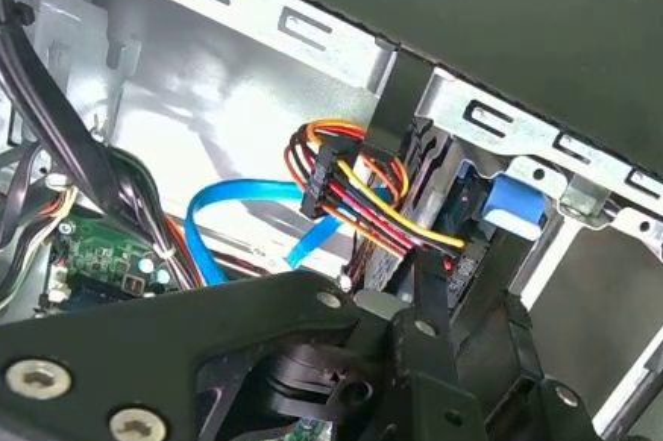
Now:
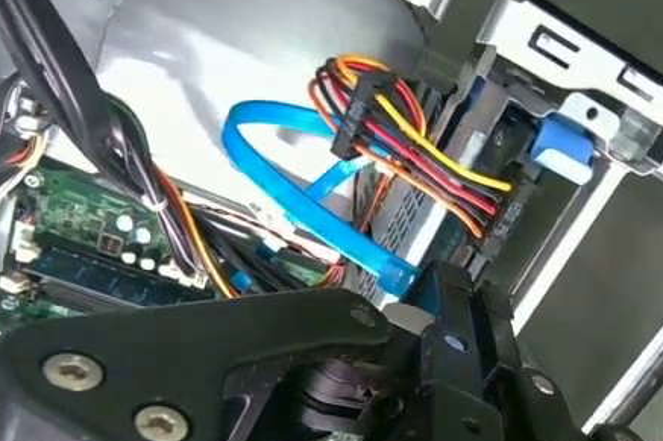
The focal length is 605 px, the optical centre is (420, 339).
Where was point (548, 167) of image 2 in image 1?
[498, 225]
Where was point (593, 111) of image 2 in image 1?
[540, 172]
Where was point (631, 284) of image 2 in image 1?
[612, 328]
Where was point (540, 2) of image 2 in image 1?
[470, 81]
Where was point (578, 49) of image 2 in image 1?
[512, 120]
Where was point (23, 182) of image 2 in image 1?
[57, 229]
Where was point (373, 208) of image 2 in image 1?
[363, 259]
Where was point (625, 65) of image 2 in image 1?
[560, 133]
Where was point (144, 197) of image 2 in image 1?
[155, 245]
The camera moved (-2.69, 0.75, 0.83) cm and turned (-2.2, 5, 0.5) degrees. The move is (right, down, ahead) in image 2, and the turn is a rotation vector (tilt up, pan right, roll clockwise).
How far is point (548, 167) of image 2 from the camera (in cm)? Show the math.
Same point in image 1: (498, 225)
Lens distortion: small
Without the rotation = (498, 225) rotated by (2.2, -5, -0.5) degrees = (444, 201)
Shift in x = 444 − 548 = -104 px
Pixels from centre = 444 − 420 = 24 px
Depth = (focal length × move right − pixels from centre × move ahead) ÷ shift = (605 × (-2.69) − 24 × 0.83) ÷ (-104) = (-1627.45 − 19.92) ÷ (-104) = -1647.37 ÷ (-104) = 15.8 cm
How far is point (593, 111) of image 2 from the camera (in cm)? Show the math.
Same point in image 1: (540, 172)
Lens distortion: small
Without the rotation = (540, 172) rotated by (2.2, -5, -0.5) degrees = (485, 148)
Shift in x = 485 − 593 = -108 px
Pixels from centre = 485 − 420 = 65 px
Depth = (focal length × move right − pixels from centre × move ahead) ÷ shift = (605 × (-2.69) − 65 × 0.83) ÷ (-108) = (-1627.45 − 53.95) ÷ (-108) = -1681.4 ÷ (-108) = 15.6 cm
